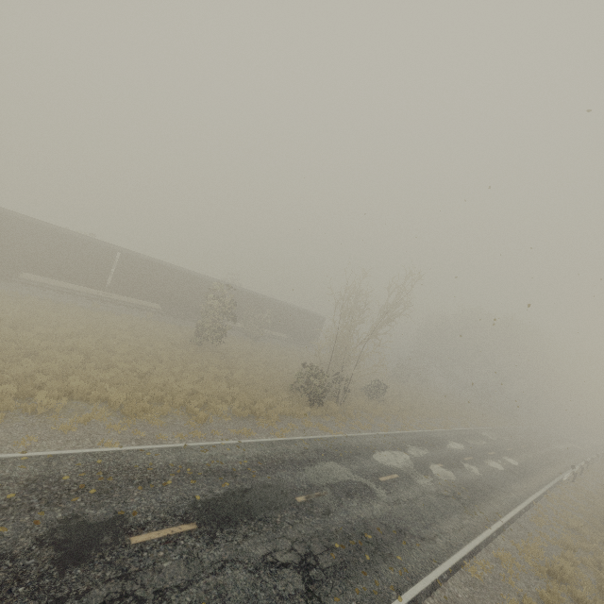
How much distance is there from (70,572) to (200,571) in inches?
97.1

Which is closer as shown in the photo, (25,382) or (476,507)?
(25,382)

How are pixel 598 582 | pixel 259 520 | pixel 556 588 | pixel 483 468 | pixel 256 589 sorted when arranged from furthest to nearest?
pixel 483 468, pixel 598 582, pixel 556 588, pixel 259 520, pixel 256 589

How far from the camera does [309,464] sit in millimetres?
12531

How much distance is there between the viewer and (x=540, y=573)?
1111cm

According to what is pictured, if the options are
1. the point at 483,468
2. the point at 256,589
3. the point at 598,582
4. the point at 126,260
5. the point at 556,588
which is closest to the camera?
the point at 256,589

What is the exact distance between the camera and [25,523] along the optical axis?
6.29 metres

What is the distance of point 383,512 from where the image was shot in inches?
436

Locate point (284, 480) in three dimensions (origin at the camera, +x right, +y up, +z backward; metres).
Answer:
(-0.63, -6.42, -10.84)

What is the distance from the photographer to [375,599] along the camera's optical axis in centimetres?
755

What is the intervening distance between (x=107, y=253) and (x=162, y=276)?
475 centimetres

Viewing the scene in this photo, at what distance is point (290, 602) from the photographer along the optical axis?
6.68 m

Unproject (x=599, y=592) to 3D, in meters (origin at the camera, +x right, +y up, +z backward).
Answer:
(11.35, -11.06, -11.51)

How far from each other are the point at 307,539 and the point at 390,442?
11.4 meters

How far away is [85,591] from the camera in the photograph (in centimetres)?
550

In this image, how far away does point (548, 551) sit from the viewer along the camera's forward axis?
1302 cm

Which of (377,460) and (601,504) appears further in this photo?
(601,504)

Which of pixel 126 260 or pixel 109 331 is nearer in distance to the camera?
pixel 109 331

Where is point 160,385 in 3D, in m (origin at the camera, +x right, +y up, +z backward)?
(-7.03, -4.16, -15.05)

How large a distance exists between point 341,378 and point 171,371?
458 inches

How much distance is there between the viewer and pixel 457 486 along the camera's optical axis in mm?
15547
